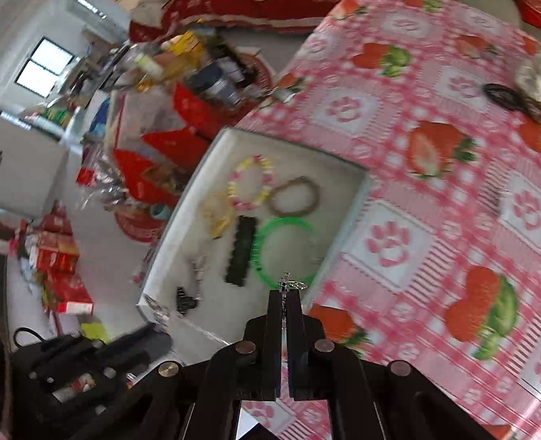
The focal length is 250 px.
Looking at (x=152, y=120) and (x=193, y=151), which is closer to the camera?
(x=193, y=151)

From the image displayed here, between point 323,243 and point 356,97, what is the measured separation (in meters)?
0.199

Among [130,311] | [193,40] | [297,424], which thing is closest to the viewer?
[297,424]

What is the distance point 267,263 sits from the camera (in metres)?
0.272

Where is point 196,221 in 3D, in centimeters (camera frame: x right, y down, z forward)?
(-10.5, 0.1, 34.0)

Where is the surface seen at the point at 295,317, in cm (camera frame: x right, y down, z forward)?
(1.0, 4.0, 9.5)

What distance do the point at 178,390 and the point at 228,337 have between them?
0.229 metres

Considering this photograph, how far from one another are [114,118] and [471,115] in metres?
0.928

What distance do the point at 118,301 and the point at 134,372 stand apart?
150.3cm

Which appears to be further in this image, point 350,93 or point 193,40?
point 193,40

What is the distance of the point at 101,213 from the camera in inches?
63.57

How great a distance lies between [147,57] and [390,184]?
0.907 metres

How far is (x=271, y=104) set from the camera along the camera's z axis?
35.0cm

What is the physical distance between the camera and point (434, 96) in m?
0.235

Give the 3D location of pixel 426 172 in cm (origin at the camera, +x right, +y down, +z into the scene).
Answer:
(16.5, -5.3, 22.3)

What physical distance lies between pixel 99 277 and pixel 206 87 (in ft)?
5.141

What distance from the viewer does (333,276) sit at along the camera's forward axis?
0.241 metres

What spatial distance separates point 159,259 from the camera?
0.327m

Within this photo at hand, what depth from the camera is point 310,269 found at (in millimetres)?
248

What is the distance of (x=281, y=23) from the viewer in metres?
1.070

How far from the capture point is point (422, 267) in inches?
7.99

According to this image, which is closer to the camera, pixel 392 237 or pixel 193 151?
pixel 392 237

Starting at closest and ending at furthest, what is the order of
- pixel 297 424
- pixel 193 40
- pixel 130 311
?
pixel 297 424 → pixel 193 40 → pixel 130 311
